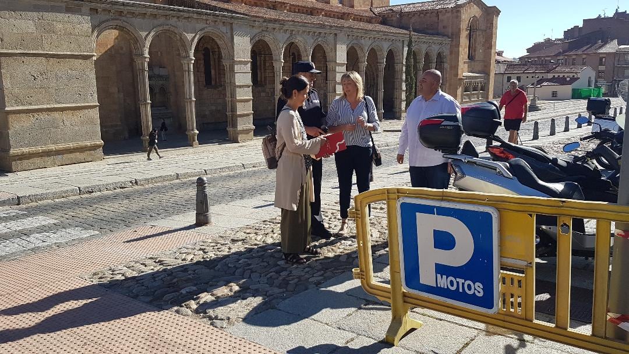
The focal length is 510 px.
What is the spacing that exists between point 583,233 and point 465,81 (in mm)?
31503

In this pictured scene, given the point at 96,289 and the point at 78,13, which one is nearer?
the point at 96,289

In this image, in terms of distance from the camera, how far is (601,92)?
53.9 meters

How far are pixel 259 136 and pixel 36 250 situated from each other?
14.5 meters

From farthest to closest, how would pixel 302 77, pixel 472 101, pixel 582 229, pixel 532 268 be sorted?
pixel 472 101, pixel 302 77, pixel 582 229, pixel 532 268

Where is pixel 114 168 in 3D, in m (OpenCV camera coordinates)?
(-4.98, -0.21, 12.73)

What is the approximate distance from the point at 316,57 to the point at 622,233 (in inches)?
1049

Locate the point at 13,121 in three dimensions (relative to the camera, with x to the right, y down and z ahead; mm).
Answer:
(-7169, -1309, 12156)

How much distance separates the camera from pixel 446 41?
30.6 meters

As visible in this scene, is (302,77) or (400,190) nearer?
(400,190)

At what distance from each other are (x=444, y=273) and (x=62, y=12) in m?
12.9

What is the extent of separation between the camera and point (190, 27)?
637 inches

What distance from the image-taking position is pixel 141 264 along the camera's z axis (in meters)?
5.34

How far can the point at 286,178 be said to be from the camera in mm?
4898

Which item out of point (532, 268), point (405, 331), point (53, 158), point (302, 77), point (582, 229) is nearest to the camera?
point (532, 268)

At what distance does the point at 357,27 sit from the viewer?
23734 millimetres

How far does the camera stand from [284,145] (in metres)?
4.95

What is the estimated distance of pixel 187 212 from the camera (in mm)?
7973

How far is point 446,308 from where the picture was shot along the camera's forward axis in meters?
3.14

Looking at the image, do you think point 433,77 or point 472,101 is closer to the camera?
point 433,77

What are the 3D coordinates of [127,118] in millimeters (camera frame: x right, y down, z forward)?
(-7448, -2328, 20328)

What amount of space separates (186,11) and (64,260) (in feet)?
38.8

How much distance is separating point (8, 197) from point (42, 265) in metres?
4.59
